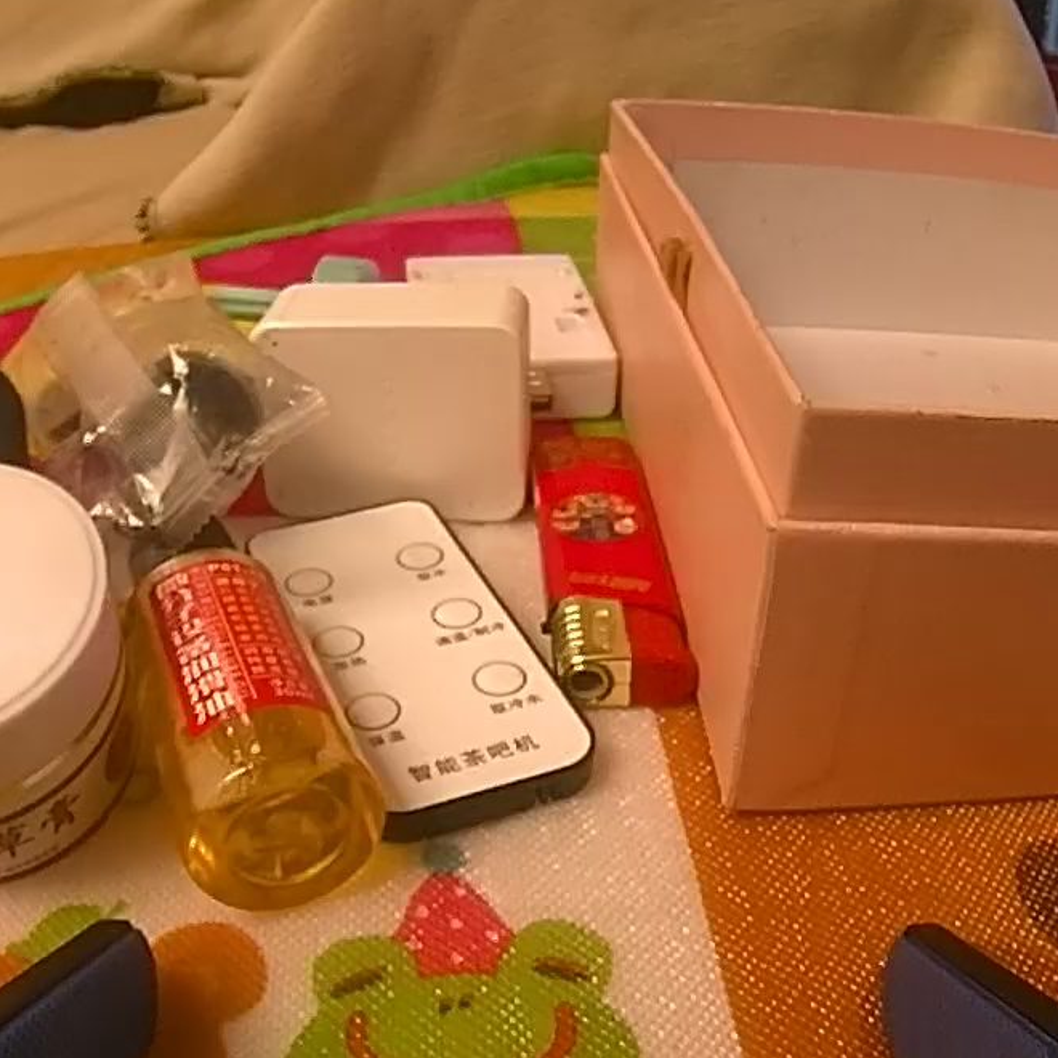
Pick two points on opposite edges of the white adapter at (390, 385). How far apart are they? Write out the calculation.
Physical size ~ 4.4 cm
Edges: (390, 285), (392, 503)
Size in the image = sqrt((392 - 390)**2 + (503 - 285)**2) = 218 px
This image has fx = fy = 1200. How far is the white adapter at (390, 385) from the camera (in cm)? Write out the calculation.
Depth = focal length * physical size / size in the image = 1200 * 4.4 / 218 = 24.2 cm
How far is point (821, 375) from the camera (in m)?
0.31
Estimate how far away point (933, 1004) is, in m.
0.12
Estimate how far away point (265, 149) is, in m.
0.41
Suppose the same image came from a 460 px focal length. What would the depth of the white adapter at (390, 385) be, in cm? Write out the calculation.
Depth = focal length * physical size / size in the image = 460 * 4.4 / 218 = 9.3 cm
